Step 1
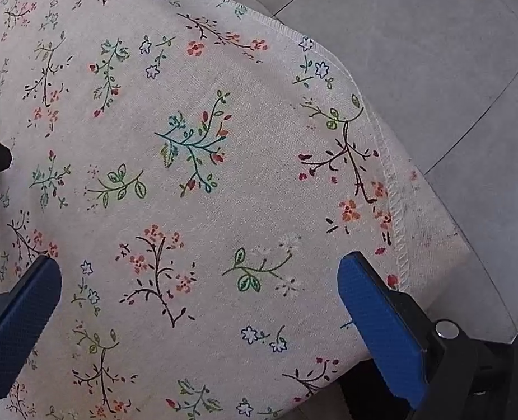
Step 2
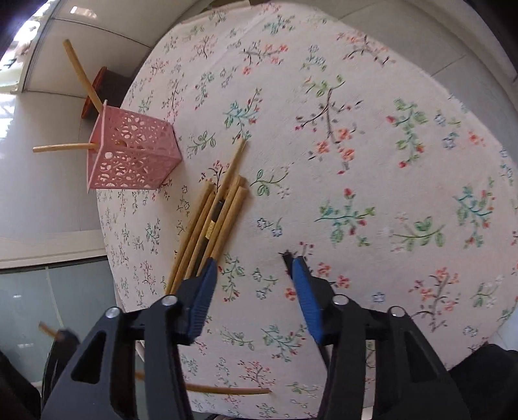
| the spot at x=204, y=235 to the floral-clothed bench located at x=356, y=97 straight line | 18.5 cm |
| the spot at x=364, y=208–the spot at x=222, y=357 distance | 23.3 cm |
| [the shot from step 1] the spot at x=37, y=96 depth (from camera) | 20.8 cm |
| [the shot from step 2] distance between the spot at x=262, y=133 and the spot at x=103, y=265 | 51.8 cm |
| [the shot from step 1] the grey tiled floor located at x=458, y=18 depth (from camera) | 36.9 cm |
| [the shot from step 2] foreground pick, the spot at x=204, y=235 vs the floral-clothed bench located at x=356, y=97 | the floral-clothed bench located at x=356, y=97 |
